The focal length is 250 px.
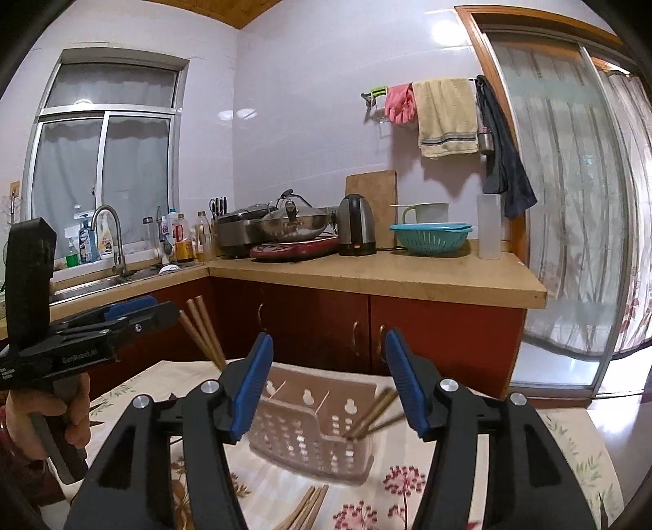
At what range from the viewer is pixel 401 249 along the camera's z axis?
1.001m

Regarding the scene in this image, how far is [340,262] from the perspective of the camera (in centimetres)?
80.9

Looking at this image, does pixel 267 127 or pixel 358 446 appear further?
pixel 267 127

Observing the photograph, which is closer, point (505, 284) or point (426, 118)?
point (505, 284)

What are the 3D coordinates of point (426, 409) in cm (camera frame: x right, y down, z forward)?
(3.3, 4.5, 7.1)

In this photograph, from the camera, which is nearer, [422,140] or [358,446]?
[358,446]

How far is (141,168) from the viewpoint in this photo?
1241 millimetres

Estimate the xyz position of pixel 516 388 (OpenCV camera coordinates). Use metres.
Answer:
(1.034, 0.623, 0.979)

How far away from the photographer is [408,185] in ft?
3.324

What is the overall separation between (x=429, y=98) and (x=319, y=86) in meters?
0.679

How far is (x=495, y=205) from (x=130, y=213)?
1926mm

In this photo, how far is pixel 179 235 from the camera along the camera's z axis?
1.206 metres

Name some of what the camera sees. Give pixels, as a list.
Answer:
- sink (95, 285)

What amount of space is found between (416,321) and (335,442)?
0.374 m

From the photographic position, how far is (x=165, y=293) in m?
0.817

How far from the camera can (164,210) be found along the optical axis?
1441 millimetres

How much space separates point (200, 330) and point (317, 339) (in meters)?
0.490

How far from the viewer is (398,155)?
1.002 m
